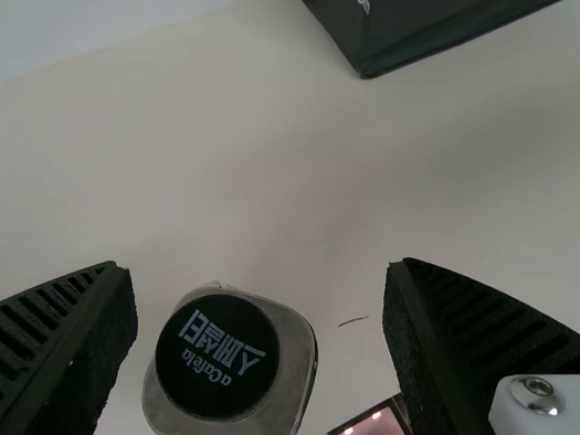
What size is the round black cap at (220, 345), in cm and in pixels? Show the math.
Actual size ≈ 3.7 cm
Edges: (197, 415), (237, 297)
Size in the image = √((237 - 197)² + (415 - 297)²) = 125 px
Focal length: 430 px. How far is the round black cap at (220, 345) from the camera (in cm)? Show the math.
Distance = focal length · actual size / size in the image = 430 · 3.7 / 125 = 12.7 cm
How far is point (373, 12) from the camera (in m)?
0.34
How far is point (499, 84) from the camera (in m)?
0.39
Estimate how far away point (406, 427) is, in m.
0.28
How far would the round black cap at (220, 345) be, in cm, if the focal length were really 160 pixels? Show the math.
Distance = focal length · actual size / size in the image = 160 · 3.7 / 125 = 4.7 cm
